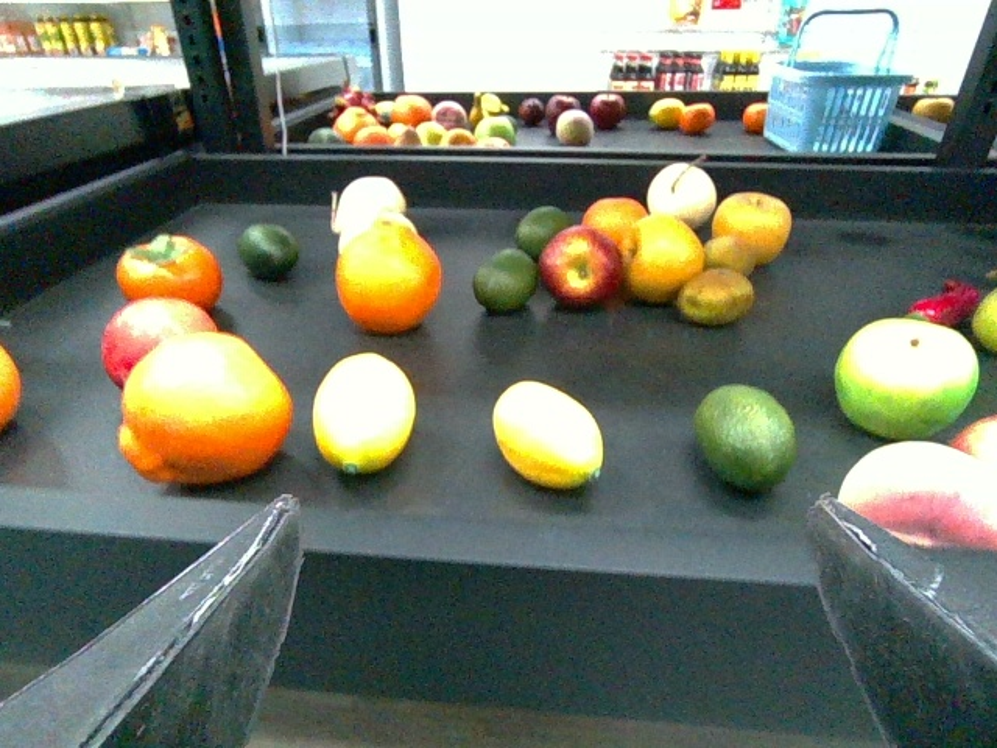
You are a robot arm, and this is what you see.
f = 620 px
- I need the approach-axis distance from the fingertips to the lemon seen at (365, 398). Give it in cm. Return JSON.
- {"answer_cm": 25.6}
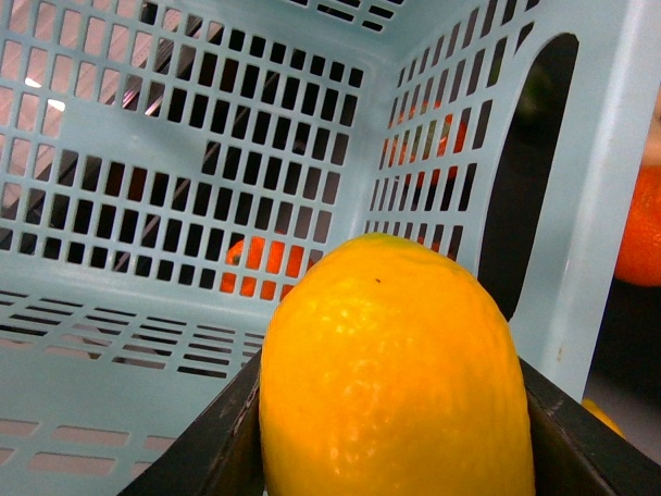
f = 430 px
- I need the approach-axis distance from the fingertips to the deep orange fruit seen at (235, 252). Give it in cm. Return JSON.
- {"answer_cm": 18.7}
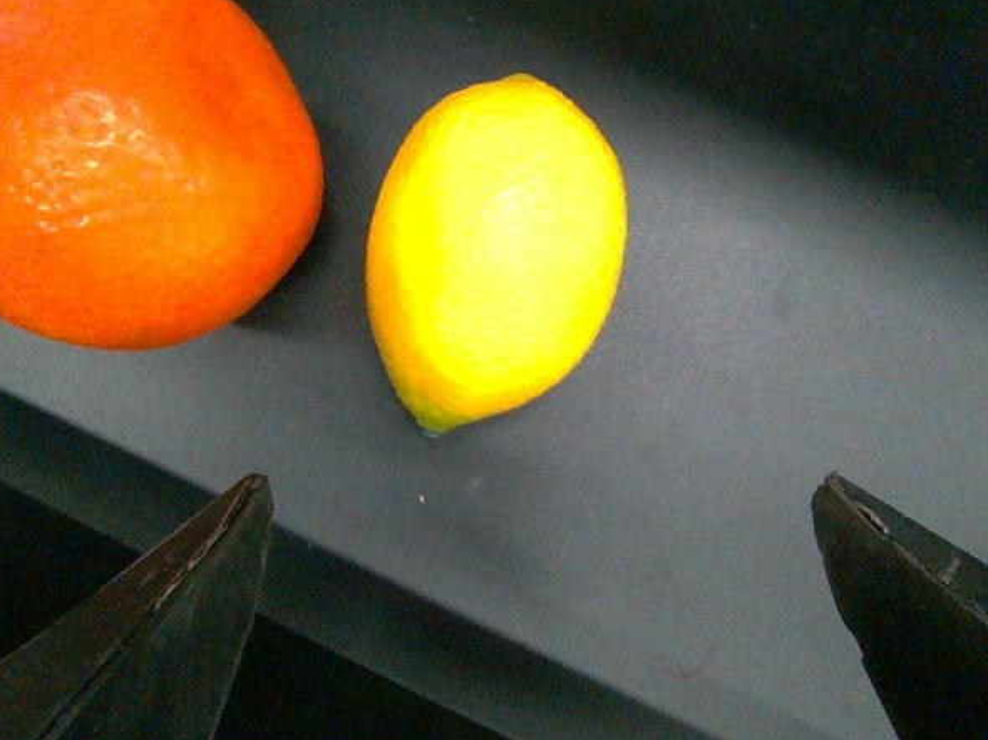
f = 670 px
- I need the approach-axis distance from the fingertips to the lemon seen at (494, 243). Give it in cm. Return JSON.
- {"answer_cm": 5.7}
